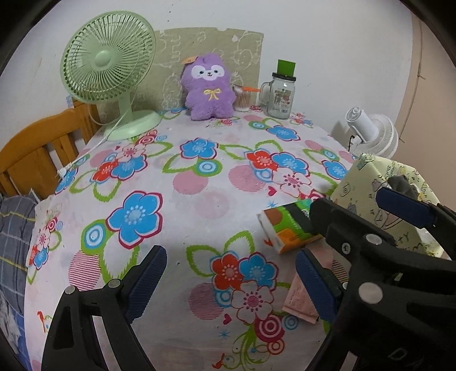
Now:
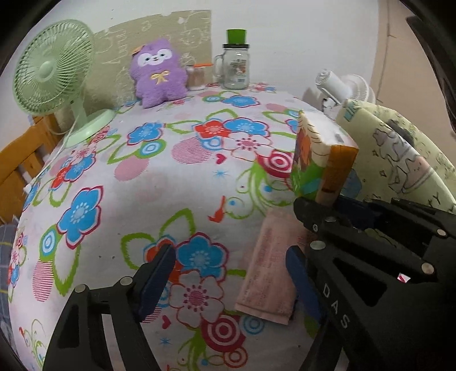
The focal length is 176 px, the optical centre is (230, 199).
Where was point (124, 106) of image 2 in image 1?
[169, 112]
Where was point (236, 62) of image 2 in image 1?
[280, 91]
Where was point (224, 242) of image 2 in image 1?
[276, 261]
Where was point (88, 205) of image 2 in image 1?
[145, 210]
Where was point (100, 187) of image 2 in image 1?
[158, 195]
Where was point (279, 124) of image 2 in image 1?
[317, 164]
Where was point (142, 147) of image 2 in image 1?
[198, 164]
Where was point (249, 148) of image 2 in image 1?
[294, 185]
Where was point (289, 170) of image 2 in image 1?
hidden
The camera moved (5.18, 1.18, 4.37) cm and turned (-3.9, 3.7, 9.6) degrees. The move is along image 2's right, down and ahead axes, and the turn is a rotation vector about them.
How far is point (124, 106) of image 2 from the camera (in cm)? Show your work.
In image 1: (169, 112)
Lens distortion: too large to triangulate
Depth by eye ≈ 40.3 cm
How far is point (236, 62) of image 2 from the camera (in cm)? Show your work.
In image 1: (280, 91)
Lens distortion: too large to triangulate
Depth by eye ≈ 36.1 cm
